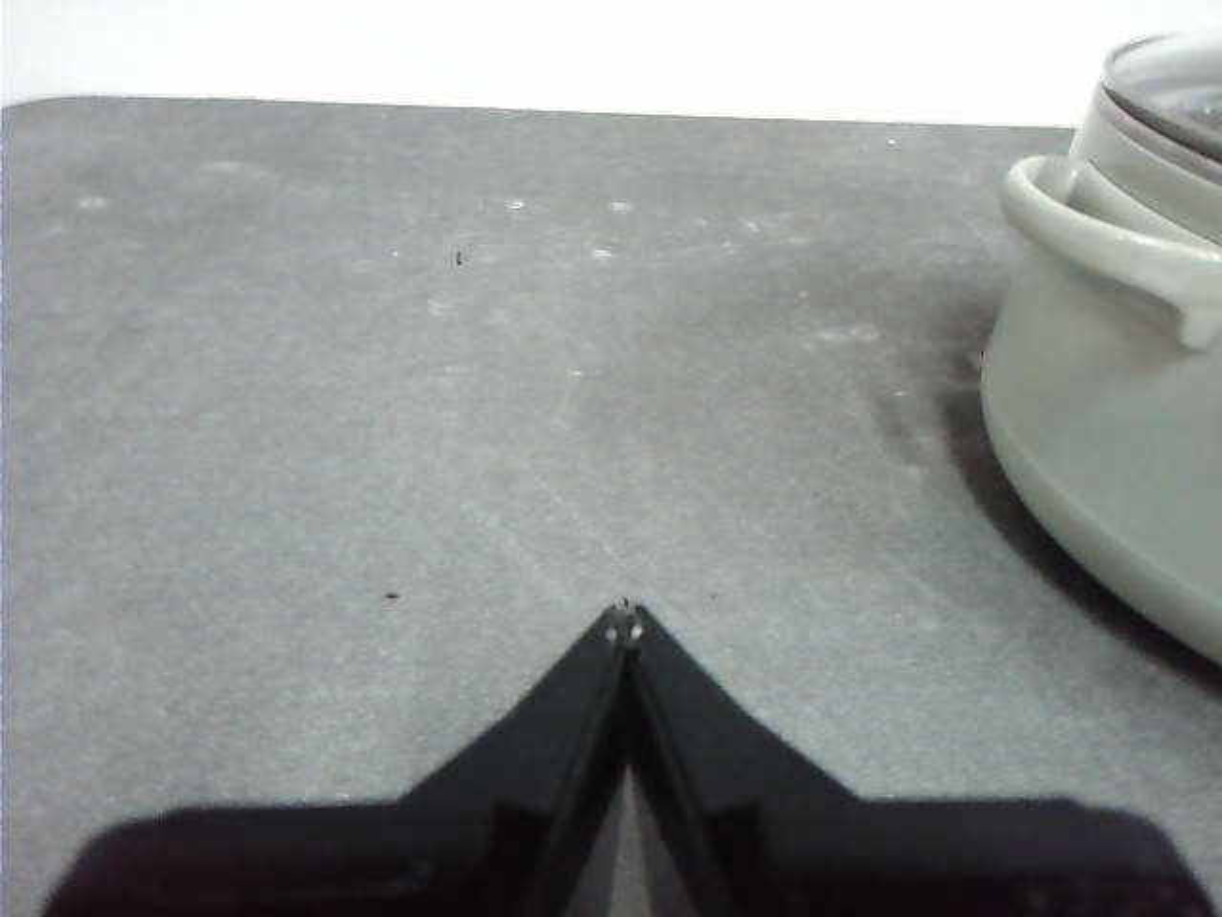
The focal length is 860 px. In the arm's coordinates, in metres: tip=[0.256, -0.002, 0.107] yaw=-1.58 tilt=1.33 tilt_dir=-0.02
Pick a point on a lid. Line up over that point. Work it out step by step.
Lid: at (1165, 81)
Going straight down, the gripper lands: below the image
Error right in the image ≈ 0.184 m
Error up in the image ≈ 0.228 m
Image right, in the arm's axes = (cos(yaw), sin(yaw)) = (cos(-1.58), sin(-1.58)) = (-0.009, -1.000)
Image up, in the arm's axes = (-sin(yaw), cos(yaw)) = (1.000, -0.009)
Move = error right × image right + error up × image up = 0.184 × (-0.009, -1.000) + 0.228 × (1.000, -0.009) = (0.226, -0.186) m
New position = tip + move = (0.256, -0.002) + (0.226, -0.186) = (0.482, -0.188) m
Length of the move = √(0.226² + (-0.186)²) = 0.293 m
Lined up before moving (within 0.02 m)? 0.293 ≥ 0.02, so no
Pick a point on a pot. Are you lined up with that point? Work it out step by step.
Pot: at (1100, 381)
Going straight down, the gripper lands: below the image
Error right in the image ≈ 0.140 m
Error up in the image ≈ 0.127 m
Image right, in the arm's axes = (cos(yaw), sin(yaw)) = (cos(-1.58), sin(-1.58)) = (-0.009, -1.000)
Image up, in the arm's axes = (-sin(yaw), cos(yaw)) = (1.000, -0.009)
Move = error right × image right + error up × image up = 0.140 × (-0.009, -1.000) + 0.127 × (1.000, -0.009) = (0.126, -0.141) m
New position = tip + move = (0.256, -0.002) + (0.126, -0.141) = (0.382, -0.143) m
Length of the move = √(0.126² + (-0.141)²) = 0.189 m
Lined up (within 0.02 m)? 0.189 ≥ 0.02, so no
